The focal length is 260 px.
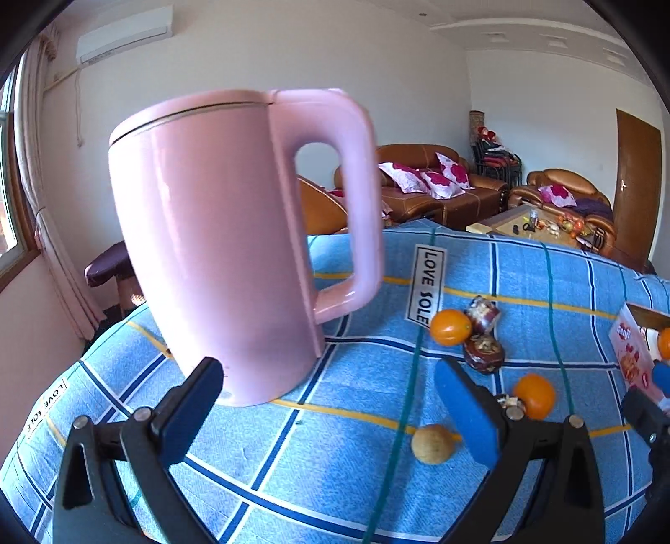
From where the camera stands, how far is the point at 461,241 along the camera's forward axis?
27.0 centimetres

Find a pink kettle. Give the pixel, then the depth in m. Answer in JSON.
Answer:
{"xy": [235, 247], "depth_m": 0.133}

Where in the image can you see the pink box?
(632, 356)

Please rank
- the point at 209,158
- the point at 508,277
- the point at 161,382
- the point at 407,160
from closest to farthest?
1. the point at 209,158
2. the point at 161,382
3. the point at 508,277
4. the point at 407,160

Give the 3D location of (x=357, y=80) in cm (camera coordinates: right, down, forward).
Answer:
(30.1, -208.3, 196.7)

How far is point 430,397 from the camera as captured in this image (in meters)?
0.171

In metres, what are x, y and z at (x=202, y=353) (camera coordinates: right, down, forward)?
(-0.084, 0.045, 0.153)

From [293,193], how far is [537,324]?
10.70 inches

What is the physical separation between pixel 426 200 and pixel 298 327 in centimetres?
192.1

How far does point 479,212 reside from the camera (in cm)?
220.2

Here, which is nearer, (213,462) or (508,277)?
(213,462)

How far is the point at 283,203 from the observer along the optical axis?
5.80 inches

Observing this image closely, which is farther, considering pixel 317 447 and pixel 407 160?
pixel 407 160

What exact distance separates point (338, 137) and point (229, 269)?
99mm

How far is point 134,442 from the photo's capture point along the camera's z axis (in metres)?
0.047

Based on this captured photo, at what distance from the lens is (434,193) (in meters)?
2.047

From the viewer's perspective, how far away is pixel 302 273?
0.179 m

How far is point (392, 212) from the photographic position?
1.708 metres

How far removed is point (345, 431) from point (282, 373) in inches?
2.55
